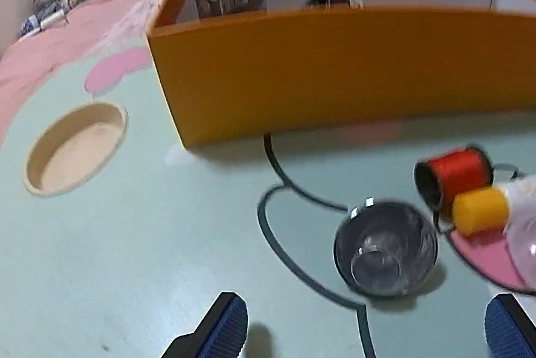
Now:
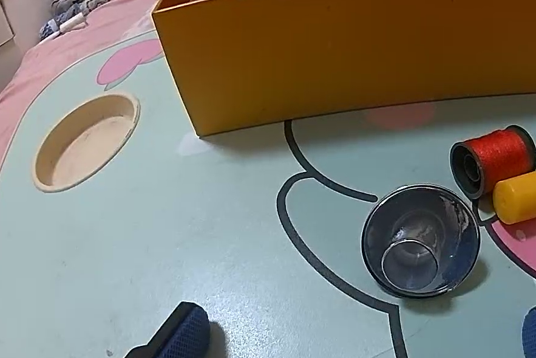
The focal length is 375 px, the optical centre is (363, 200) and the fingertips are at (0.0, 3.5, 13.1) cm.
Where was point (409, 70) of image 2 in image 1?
[380, 92]
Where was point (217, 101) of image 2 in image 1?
[203, 116]
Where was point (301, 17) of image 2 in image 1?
[283, 46]
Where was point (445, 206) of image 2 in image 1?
[407, 219]
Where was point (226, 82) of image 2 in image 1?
[212, 101]
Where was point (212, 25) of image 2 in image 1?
[202, 49]
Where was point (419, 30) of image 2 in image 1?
[390, 57]
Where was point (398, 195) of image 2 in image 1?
[366, 209]
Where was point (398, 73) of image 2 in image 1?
[370, 95]
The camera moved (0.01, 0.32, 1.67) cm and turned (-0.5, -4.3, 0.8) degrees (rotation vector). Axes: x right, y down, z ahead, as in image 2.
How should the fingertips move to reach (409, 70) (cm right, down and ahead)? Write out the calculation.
Same point in image 1: (380, 92)
Lens distortion: too large to triangulate
Depth by eye ≈ 15.9 cm
Right of the camera ≈ 2.0 cm
Down from the camera ≈ -5.8 cm
From the fingertips = (right, down, depth) − fingertips = (2.0, -5.8, 15.9) − (0.0, 3.5, 13.1) = (2.0, -9.3, 2.8) cm
Between the fingers? no
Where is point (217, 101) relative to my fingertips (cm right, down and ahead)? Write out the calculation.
Same point in image 1: (203, 116)
Lens distortion: too large to triangulate
Depth by eye ≈ 15.0 cm
Right of the camera ≈ -6.4 cm
Down from the camera ≈ -4.3 cm
From the fingertips = (right, down, depth) − fingertips = (-6.4, -4.3, 15.0) − (0.0, 3.5, 13.1) = (-6.4, -7.8, 1.9) cm
Between the fingers? no
